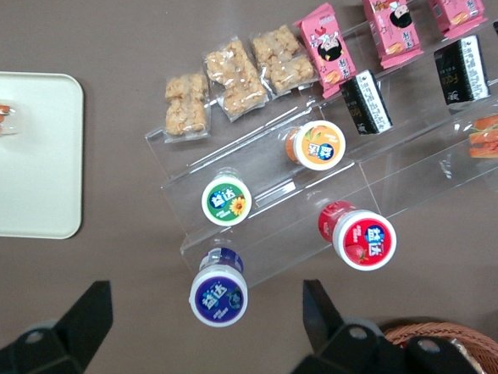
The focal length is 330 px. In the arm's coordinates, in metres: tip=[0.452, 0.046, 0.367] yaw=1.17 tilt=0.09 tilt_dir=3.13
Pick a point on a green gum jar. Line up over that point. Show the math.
Green gum jar: pixel (227, 200)
Spot straight below the gripper: (229, 210)
Gap right in the image ~ -0.002 m
Gap up in the image ~ 0.011 m
Image right, in the arm's axes = (cos(yaw), sin(yaw)) = (cos(1.17), sin(1.17)) = (0.390, 0.921)
Image up, in the arm's axes = (-sin(yaw), cos(yaw)) = (-0.921, 0.390)
Move = gap right * image right + gap up * image up = -0.002 * (0.390, 0.921) + 0.011 * (-0.921, 0.390) = (-0.011, 0.002) m
Goal = tip + move = (0.452, 0.046) + (-0.011, 0.002) = (0.441, 0.048) m
Length of the move = sqrt((-0.011)**2 + 0.002**2) = 0.011 m
Lined up to begin with (within 0.02 m)? 0.011 < 0.02, so yes
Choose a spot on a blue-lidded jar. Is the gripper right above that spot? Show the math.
Blue-lidded jar: pixel (219, 293)
Spot straight below the gripper: (229, 210)
Gap right in the image ~ -0.007 m
Gap up in the image ~ -0.066 m
Image right, in the arm's axes = (cos(yaw), sin(yaw)) = (cos(1.17), sin(1.17)) = (0.390, 0.921)
Image up, in the arm's axes = (-sin(yaw), cos(yaw)) = (-0.921, 0.390)
Move = gap right * image right + gap up * image up = -0.007 * (0.390, 0.921) + (-0.066) * (-0.921, 0.390) = (0.058, -0.032) m
Goal = tip + move = (0.452, 0.046) + (0.058, -0.032) = (0.510, 0.014) m
Length of the move = sqrt(0.058**2 + (-0.032)**2) = 0.066 m
Lined up (within 0.02 m)? 0.066 >= 0.02, so no
